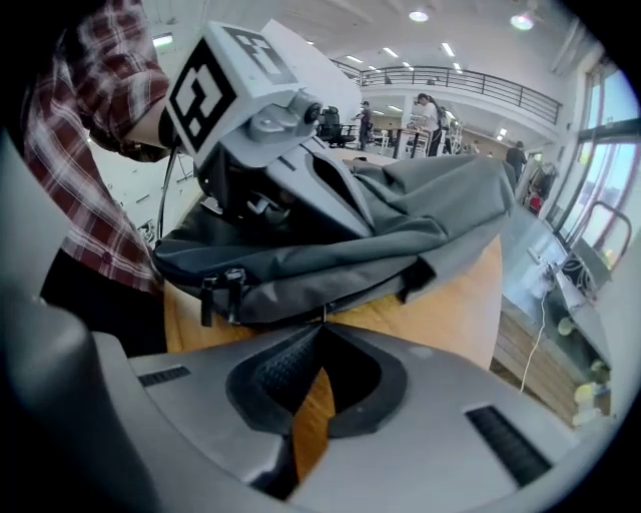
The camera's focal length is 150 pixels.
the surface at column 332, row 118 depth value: 9.5 feet
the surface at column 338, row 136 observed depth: 10.2 feet
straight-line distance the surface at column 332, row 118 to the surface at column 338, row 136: 1.5 feet
